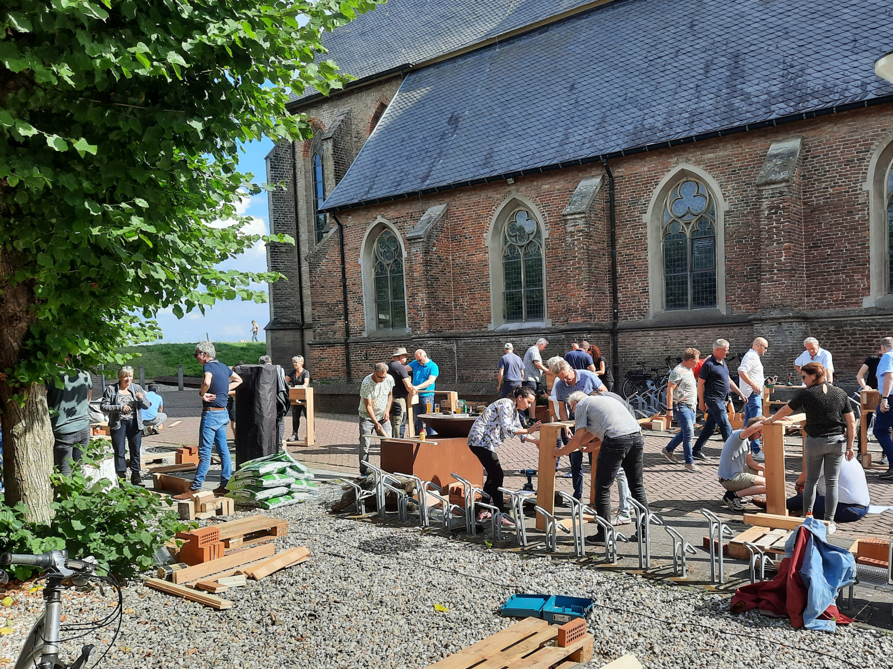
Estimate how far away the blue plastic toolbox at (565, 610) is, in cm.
508.2
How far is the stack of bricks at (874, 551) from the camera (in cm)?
582.4
